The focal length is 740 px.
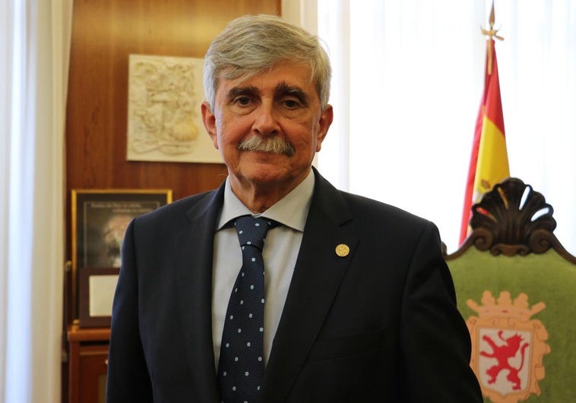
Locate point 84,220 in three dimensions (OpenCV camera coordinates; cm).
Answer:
(-99, 9, 361)

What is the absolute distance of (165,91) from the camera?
3.74m

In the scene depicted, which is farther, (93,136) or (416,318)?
(93,136)

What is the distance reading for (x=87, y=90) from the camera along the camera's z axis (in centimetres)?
367

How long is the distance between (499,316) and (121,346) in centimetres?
129

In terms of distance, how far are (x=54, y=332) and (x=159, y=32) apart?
5.13 feet

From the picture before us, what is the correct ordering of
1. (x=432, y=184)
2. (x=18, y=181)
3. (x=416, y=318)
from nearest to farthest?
(x=416, y=318), (x=18, y=181), (x=432, y=184)

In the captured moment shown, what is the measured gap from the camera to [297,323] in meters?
1.37

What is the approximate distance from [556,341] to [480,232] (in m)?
0.40

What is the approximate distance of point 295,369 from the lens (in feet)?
4.42

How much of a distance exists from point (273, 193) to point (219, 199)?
158 millimetres

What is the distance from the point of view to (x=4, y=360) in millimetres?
3383

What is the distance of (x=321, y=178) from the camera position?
162 cm

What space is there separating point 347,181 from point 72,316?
1523 mm

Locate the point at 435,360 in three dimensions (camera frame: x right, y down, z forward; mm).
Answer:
(279, 301, 1400)

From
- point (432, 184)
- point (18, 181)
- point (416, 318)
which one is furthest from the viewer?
point (432, 184)

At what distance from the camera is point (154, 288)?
155 cm

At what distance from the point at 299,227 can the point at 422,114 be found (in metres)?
2.65

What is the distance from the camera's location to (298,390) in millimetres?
1341

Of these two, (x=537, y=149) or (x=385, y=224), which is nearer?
(x=385, y=224)

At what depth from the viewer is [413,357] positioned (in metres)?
1.38

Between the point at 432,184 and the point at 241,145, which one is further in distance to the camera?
the point at 432,184

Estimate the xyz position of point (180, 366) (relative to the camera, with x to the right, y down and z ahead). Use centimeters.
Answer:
(-21, 32, 143)
